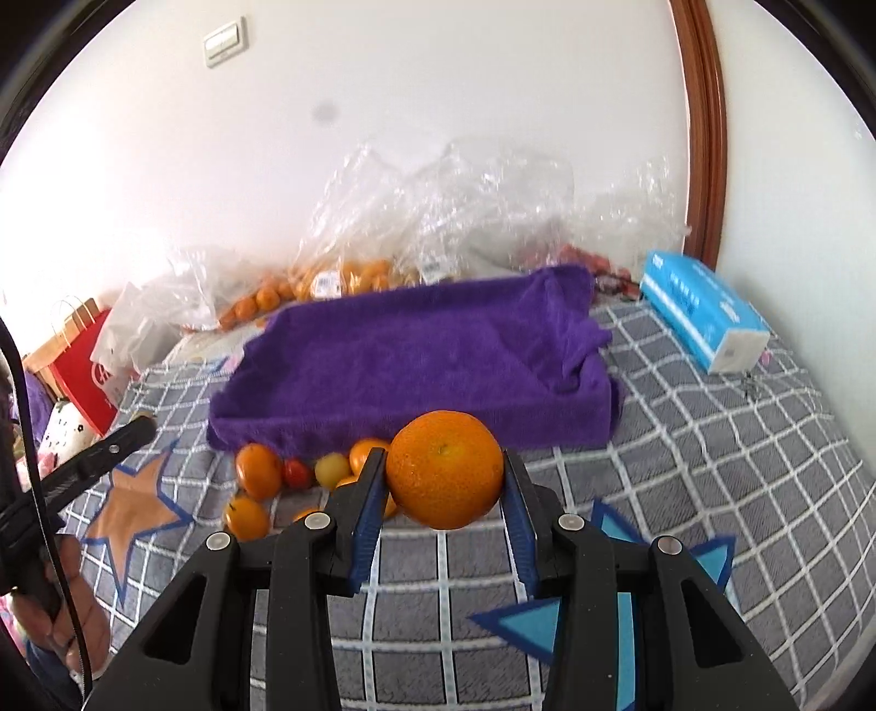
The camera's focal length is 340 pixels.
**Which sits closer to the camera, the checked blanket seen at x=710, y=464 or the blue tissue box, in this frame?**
The checked blanket.

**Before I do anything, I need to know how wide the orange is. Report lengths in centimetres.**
About 3.8 cm.

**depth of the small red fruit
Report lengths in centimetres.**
About 22.1 cm.

